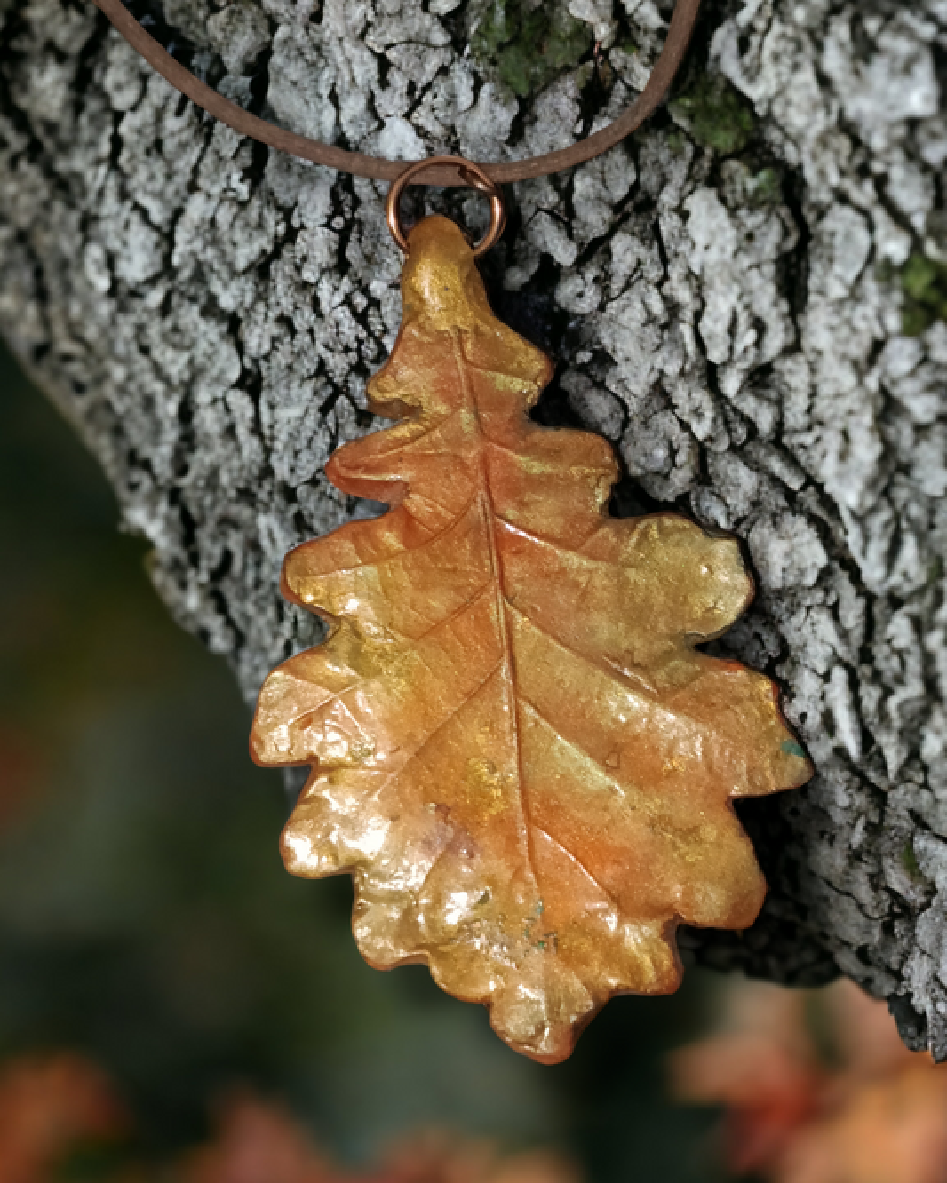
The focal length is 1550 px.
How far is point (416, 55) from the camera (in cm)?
11.5
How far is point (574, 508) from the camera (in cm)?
11.3
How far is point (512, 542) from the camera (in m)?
0.113
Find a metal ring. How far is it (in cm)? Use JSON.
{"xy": [468, 180], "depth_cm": 11.4}
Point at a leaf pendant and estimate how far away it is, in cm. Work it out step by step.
Pixel: (514, 693)
Edges: (421, 224), (571, 1048)
Apparent span = √((571 − 421)² + (1048 − 224)²) = 838 px
Physical span ≈ 6.1 cm
Depth = focal length × physical span / apparent span = 1550 × 6.1 / 838 = 11.3 cm
